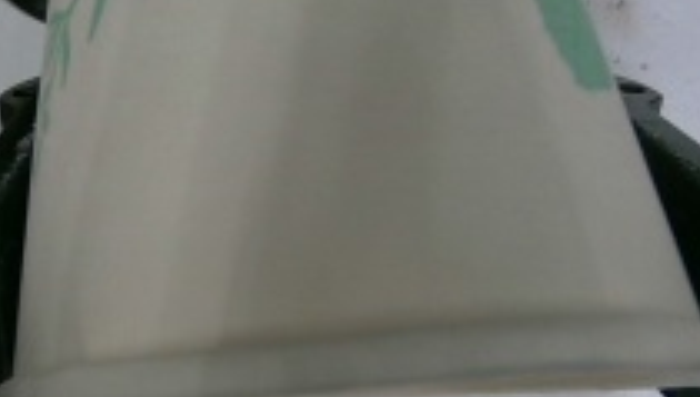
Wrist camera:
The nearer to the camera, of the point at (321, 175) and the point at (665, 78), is the point at (321, 175).
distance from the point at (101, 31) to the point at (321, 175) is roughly 2.2 cm
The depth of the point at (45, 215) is 5.9 cm.
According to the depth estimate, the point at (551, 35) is 6.0 cm from the camera.
